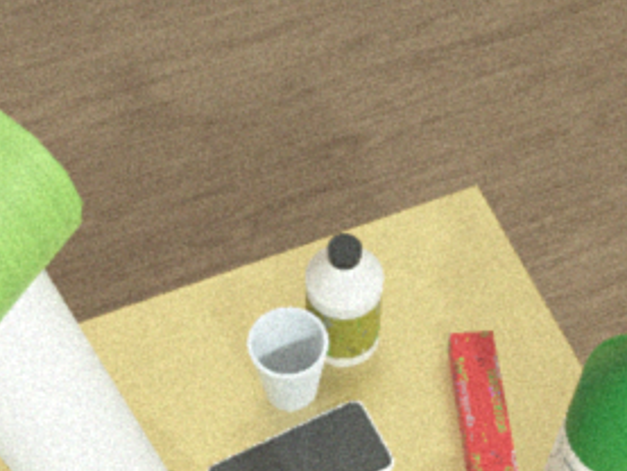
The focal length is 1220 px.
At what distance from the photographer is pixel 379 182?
2026mm

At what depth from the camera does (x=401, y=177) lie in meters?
2.03

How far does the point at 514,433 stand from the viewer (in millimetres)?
1115

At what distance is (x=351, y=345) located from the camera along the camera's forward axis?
1.12 m

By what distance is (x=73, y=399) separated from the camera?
0.70m

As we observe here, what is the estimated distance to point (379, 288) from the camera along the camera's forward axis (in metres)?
1.07
